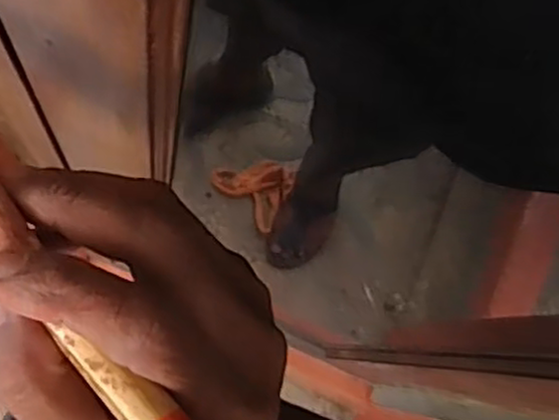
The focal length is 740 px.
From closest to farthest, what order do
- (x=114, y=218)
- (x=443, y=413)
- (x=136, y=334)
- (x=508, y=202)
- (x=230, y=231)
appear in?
(x=136, y=334)
(x=114, y=218)
(x=443, y=413)
(x=508, y=202)
(x=230, y=231)

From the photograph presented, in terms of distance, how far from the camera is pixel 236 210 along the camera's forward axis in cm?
154.9

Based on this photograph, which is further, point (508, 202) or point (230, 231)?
point (230, 231)

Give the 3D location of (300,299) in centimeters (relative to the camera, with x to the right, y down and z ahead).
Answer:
(4.4, 19.2, 161.0)

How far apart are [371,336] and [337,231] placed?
0.237 meters

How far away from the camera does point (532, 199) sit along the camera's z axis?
1.333 metres

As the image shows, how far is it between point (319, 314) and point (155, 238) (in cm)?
142.4

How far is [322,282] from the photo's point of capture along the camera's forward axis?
161.2cm

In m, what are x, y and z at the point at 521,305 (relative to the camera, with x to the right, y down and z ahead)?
(0.413, 0.165, 1.342)

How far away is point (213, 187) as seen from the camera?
1.517 m

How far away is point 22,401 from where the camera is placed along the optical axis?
21.3 cm

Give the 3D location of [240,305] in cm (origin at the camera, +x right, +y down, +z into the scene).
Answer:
(-1.3, 3.0, 23.4)

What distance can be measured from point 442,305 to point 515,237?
247mm

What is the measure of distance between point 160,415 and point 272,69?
4.390 feet

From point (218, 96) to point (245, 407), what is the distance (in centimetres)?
126.3

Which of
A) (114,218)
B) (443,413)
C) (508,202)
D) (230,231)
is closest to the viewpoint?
(114,218)

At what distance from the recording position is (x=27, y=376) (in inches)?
8.31

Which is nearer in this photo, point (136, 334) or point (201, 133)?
point (136, 334)

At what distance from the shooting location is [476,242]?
1.455 meters

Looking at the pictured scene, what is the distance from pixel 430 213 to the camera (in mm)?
1542

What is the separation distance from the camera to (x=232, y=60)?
141.5 cm

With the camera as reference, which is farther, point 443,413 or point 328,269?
point 328,269

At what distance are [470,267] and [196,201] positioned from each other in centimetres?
54.6
